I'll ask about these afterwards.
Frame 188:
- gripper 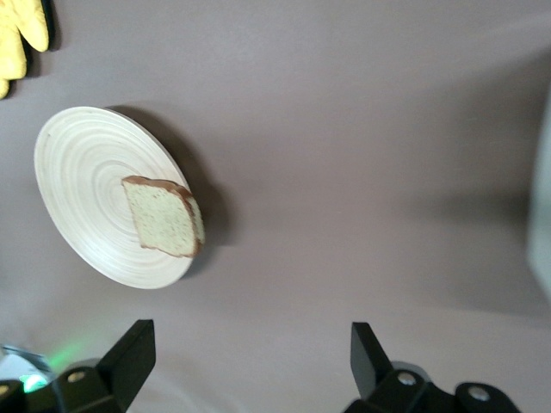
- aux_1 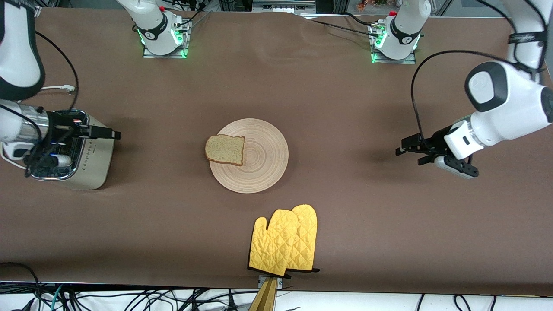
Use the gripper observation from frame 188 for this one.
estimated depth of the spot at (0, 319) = 0.895 m
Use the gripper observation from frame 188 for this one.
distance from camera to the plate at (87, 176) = 0.527 m
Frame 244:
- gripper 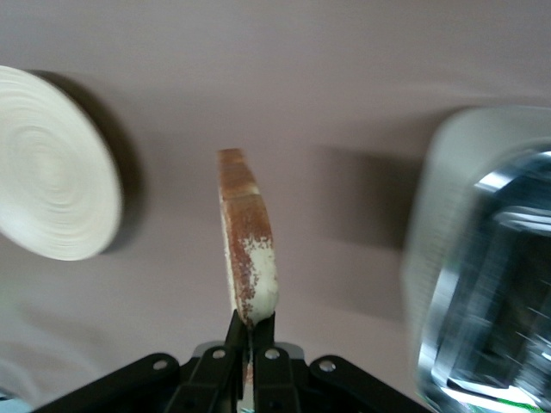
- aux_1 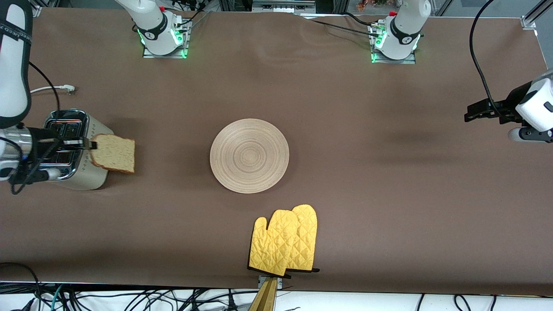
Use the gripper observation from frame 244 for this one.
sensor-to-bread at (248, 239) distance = 0.143 m
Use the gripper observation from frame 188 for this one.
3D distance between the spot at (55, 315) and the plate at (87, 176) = 0.456 m
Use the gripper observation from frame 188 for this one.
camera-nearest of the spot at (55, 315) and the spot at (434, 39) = The spot at (434, 39)
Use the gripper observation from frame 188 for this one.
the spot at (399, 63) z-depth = 0.331 m
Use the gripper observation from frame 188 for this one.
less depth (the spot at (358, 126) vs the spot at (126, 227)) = The spot at (358, 126)
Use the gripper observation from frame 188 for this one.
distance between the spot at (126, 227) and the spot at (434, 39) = 0.502 m
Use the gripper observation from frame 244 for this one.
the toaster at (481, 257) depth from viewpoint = 0.221 m
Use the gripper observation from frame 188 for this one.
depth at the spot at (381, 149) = 0.370 m
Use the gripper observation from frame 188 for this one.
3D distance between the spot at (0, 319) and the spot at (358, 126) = 1.067 m
